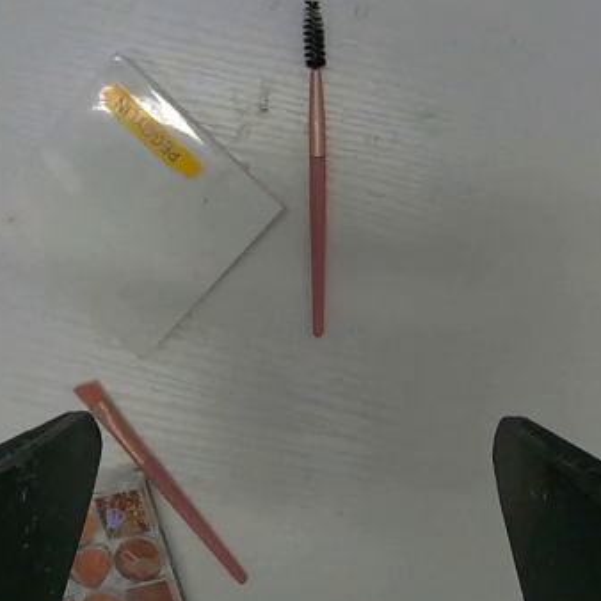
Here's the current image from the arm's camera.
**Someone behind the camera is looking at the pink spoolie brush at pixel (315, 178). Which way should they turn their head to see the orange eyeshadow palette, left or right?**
left

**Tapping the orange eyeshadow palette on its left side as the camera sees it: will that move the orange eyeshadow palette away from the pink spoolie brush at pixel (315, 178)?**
no

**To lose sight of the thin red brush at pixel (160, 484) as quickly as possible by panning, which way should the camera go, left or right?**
right

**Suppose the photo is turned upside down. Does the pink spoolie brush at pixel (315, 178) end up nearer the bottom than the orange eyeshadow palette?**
yes

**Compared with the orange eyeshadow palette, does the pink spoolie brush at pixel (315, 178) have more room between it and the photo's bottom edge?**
yes

